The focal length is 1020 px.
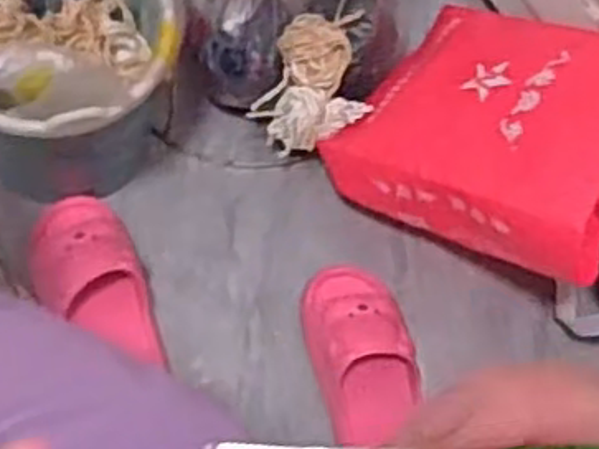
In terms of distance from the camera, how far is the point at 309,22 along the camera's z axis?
116.2 centimetres

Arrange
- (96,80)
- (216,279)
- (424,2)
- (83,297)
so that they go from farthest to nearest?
(424,2) > (216,279) > (83,297) > (96,80)

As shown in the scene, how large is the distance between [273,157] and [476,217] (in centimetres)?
28.7

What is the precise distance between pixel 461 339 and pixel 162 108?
0.43 metres

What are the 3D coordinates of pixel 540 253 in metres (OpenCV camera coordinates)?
(0.237, 0.029, 1.004)

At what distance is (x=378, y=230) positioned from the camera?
1.21 m

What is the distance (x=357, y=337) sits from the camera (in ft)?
3.53

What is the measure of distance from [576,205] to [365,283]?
0.26 meters

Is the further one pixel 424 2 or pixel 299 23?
pixel 424 2

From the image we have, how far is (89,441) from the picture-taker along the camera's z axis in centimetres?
50.2

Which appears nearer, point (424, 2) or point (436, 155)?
point (436, 155)

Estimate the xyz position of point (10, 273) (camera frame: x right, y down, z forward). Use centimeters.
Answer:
(-32.7, 5.5, 115.7)

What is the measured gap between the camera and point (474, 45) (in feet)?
3.82

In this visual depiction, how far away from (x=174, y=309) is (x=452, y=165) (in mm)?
347

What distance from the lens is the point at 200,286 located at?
1155 millimetres

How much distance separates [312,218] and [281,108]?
5.41 inches

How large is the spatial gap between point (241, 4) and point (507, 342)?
48.4cm

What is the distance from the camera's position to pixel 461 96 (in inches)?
43.24

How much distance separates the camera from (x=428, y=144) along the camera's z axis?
3.542 ft

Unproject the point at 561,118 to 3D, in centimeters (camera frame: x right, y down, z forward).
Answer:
(26.2, -10.6, 102.5)

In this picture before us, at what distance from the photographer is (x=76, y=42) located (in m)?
1.07

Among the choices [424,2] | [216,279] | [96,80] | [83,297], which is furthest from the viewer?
[424,2]
